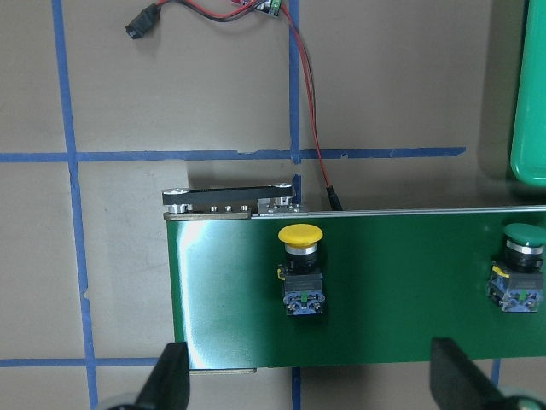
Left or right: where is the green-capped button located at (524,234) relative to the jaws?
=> Right.
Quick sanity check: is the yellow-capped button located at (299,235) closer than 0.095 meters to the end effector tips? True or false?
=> False.
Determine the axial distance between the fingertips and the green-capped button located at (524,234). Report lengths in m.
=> 0.195 meters.
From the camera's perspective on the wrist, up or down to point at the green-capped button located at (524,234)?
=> Up.
